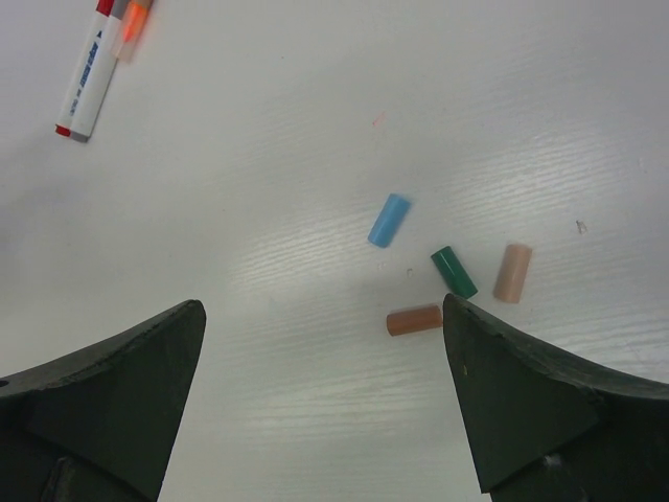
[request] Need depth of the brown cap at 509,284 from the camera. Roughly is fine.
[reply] 22 cm
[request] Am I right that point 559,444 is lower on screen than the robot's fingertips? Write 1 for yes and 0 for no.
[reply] 1
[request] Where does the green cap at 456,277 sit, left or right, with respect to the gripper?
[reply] Right
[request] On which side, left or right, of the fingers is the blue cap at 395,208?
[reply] Right
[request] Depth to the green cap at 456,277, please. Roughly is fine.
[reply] 22 cm
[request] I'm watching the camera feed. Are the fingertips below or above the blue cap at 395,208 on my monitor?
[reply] Below
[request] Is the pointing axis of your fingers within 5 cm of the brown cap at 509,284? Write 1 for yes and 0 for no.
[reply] 0
